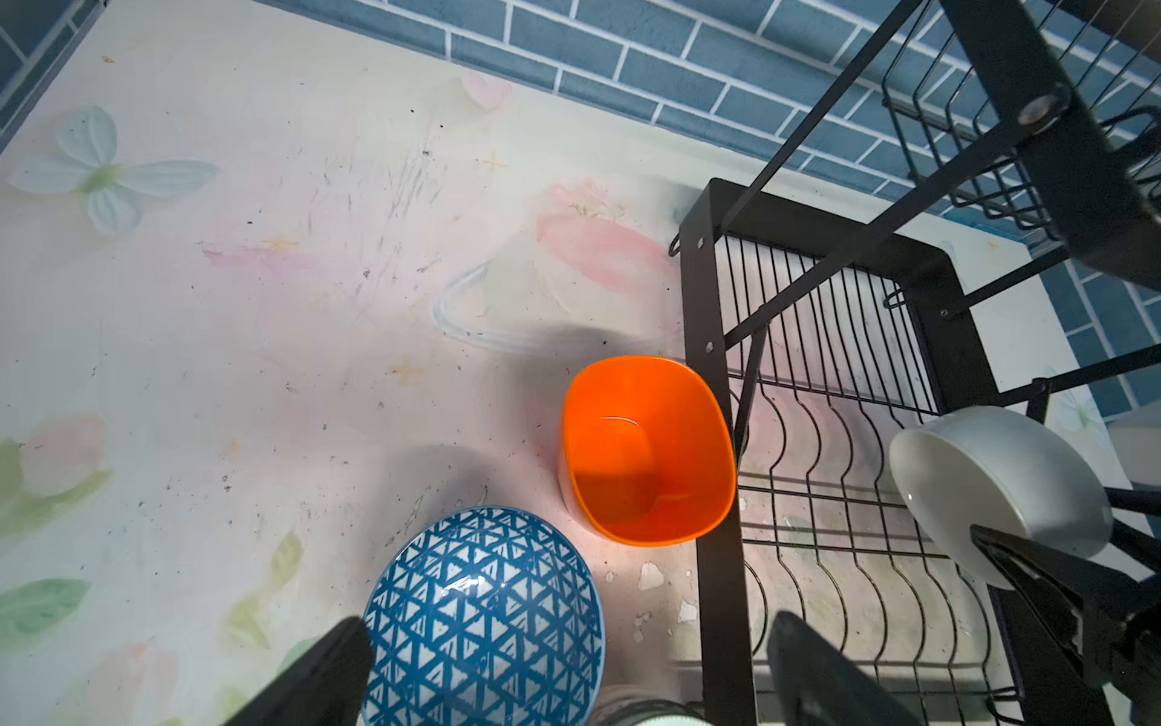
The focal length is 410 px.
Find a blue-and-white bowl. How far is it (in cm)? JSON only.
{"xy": [484, 616], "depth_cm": 24.2}
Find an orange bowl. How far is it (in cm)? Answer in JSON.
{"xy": [647, 452], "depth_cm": 33.2}
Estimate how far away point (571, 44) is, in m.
0.433
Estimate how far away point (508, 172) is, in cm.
39.4
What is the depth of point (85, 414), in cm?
24.5
